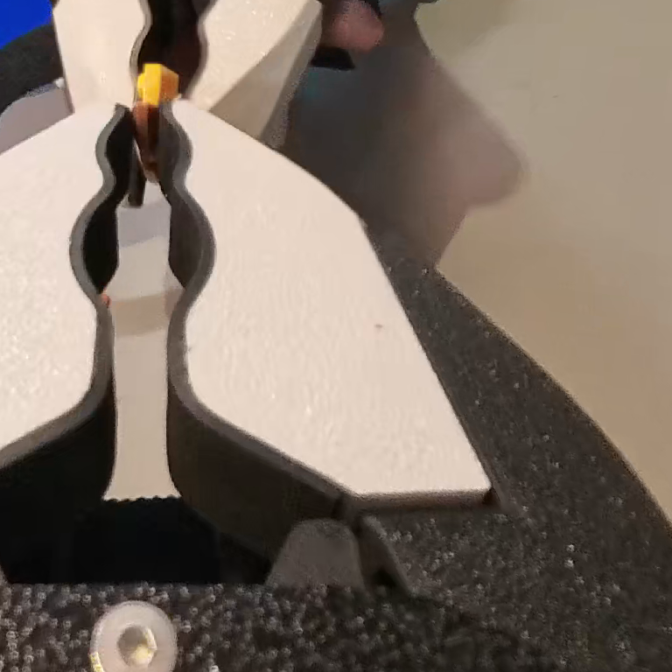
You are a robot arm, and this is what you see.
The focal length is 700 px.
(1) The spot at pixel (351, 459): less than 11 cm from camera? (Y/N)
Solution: Y
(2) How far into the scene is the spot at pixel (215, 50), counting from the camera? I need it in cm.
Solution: About 14.9 cm
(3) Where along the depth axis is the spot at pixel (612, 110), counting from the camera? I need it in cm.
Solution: About 23.5 cm
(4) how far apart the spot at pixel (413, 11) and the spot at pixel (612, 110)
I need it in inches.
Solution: About 3.7 in
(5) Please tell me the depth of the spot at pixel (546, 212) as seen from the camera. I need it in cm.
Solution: About 21.8 cm
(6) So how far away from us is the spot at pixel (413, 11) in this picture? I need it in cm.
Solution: About 28.7 cm
